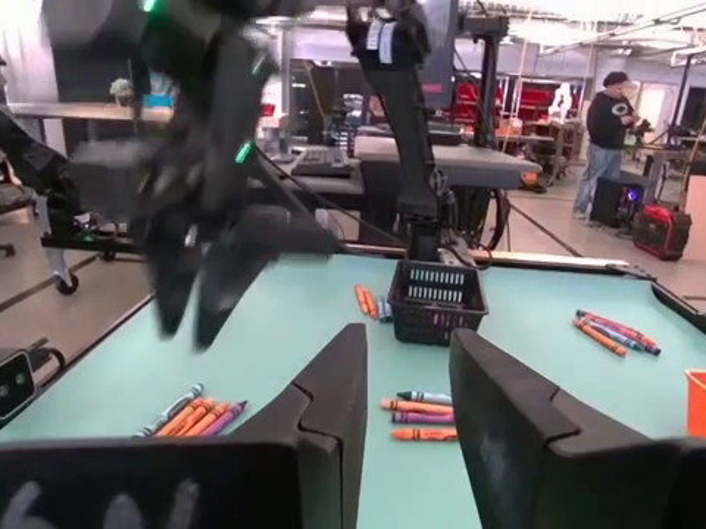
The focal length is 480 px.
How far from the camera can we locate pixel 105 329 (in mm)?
539

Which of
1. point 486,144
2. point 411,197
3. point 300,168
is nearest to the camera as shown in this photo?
point 411,197

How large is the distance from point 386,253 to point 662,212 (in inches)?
143.93

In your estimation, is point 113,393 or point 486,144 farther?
point 486,144

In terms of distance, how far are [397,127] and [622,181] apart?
4.229m

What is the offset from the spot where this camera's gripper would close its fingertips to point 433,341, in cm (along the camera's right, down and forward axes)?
(7.7, 6.8, 42.8)

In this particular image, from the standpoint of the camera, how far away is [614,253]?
11.600 ft

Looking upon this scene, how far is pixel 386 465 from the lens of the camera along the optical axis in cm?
36.0

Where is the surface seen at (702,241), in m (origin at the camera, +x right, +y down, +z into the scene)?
(2.685, -0.176, 3.546)

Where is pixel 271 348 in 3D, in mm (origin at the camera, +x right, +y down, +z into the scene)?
(-87, 91, 516)

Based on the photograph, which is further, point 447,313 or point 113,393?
point 447,313

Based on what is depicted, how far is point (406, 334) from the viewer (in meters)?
0.537

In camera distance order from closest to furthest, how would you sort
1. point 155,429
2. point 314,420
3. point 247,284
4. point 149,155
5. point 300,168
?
point 314,420, point 149,155, point 247,284, point 155,429, point 300,168

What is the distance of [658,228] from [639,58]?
1584 millimetres

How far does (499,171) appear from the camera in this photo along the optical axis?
1.245 metres

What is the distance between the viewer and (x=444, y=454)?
37.3cm

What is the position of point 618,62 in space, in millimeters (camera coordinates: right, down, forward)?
(2348, -1788, 4118)

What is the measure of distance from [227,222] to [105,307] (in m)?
2.462

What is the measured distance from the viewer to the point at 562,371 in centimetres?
50.4

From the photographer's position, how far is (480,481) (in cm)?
8.3

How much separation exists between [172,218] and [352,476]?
0.886ft

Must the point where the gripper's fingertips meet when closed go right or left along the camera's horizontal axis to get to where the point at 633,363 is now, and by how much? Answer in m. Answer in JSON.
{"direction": "right", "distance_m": 0.303}

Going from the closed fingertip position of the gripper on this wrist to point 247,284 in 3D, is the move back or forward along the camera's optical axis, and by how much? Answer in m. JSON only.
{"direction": "forward", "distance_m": 0.220}

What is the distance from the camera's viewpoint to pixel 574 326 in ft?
1.993

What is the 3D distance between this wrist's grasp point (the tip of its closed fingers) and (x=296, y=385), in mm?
40

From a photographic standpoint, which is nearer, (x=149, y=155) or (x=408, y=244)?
(x=149, y=155)

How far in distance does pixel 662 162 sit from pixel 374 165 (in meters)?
3.806
